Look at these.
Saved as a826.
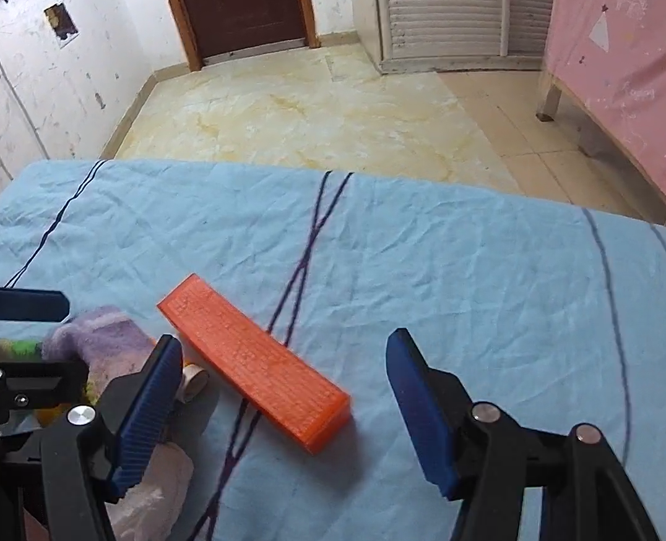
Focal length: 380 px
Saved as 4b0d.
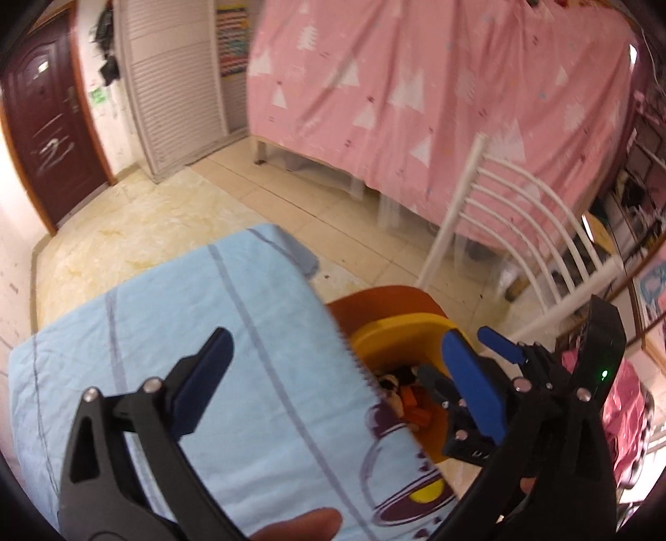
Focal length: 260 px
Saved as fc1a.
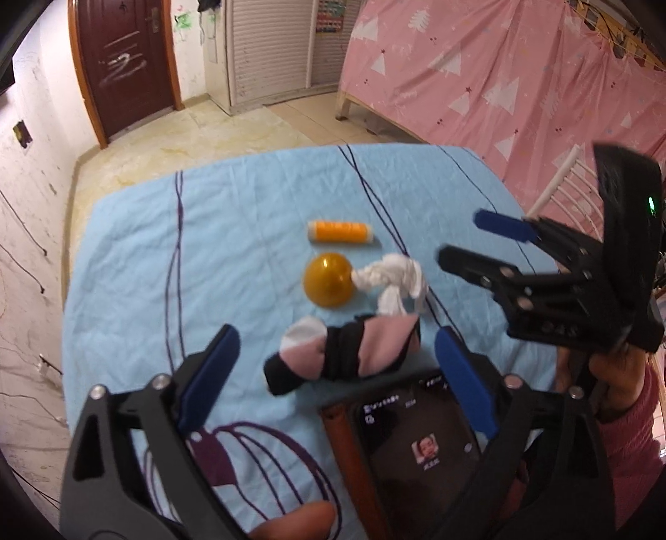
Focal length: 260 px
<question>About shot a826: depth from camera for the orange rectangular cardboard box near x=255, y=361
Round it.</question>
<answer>~0.14 metres</answer>
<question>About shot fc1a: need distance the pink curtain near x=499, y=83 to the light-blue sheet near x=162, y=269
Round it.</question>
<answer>~1.53 metres</answer>
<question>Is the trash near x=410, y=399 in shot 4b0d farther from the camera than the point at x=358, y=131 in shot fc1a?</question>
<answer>nope</answer>
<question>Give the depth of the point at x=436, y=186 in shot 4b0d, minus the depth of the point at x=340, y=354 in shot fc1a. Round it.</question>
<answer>0.95 metres</answer>
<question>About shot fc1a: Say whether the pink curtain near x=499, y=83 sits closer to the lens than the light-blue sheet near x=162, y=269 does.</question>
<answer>nope</answer>
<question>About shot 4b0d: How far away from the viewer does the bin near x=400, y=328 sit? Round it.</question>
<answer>~0.38 metres</answer>
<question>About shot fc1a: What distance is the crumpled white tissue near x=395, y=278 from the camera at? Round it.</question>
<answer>~0.18 metres</answer>
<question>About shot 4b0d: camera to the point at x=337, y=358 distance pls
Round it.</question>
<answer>~0.22 metres</answer>
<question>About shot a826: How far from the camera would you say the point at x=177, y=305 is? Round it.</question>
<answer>~0.15 metres</answer>
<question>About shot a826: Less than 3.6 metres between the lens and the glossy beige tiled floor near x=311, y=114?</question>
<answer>yep</answer>
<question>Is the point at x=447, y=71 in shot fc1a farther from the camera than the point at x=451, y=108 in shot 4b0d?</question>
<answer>yep</answer>
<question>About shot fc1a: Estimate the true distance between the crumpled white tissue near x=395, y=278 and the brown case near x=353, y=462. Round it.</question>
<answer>~0.13 metres</answer>
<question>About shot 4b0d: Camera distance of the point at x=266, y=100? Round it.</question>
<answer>~1.35 metres</answer>
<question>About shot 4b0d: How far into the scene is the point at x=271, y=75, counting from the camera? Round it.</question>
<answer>~1.22 metres</answer>
